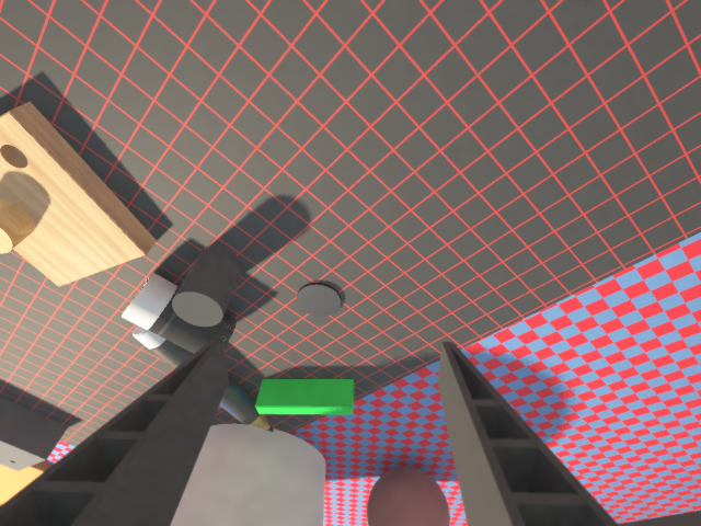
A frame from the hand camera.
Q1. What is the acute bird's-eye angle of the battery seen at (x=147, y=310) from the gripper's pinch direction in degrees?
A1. Roughly 43°.

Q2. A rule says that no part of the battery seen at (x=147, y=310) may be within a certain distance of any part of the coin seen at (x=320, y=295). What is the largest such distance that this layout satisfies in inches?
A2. Roughly 1.4in.

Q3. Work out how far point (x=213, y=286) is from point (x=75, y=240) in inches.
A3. Roughly 2.8in.

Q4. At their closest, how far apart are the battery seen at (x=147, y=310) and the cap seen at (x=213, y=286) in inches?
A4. Roughly 0.5in.

